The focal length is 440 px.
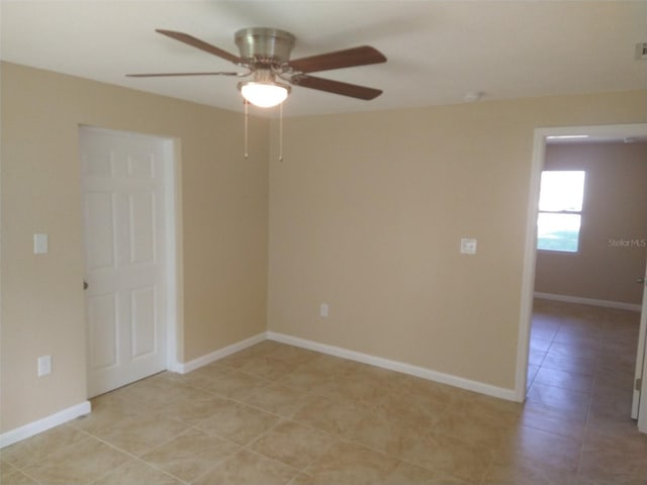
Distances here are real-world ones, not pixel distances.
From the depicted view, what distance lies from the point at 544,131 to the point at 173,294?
3320 mm

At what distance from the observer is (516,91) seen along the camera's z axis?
3.11 meters

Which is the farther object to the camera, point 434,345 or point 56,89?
point 434,345

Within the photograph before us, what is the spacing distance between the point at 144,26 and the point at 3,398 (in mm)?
2393

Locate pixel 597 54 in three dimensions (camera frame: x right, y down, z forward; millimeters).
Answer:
(1410, -969, 2240)

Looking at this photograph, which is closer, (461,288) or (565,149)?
(461,288)

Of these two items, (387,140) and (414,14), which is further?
(387,140)

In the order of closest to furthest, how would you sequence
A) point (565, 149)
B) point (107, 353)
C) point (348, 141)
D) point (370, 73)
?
point (370, 73), point (107, 353), point (348, 141), point (565, 149)

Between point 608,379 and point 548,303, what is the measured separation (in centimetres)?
298

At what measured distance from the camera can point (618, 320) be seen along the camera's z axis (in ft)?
19.4

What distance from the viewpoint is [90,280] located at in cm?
328

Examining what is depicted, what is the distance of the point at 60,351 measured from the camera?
9.79ft

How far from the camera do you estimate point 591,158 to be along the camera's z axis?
6508mm

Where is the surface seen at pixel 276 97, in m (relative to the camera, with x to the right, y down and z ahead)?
(-0.21, -0.65, 1.94)

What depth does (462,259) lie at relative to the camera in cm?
368

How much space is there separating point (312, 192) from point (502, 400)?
2543mm

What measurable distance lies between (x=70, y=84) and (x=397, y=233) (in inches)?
109

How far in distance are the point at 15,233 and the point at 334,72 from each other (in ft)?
7.20

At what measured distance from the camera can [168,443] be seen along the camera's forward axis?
2.83 m

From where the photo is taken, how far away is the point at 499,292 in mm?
3533

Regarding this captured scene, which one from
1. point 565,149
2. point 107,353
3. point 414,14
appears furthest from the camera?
point 565,149

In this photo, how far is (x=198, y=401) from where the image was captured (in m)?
3.40

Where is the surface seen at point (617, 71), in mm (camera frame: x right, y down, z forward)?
(1707, -996, 2535)
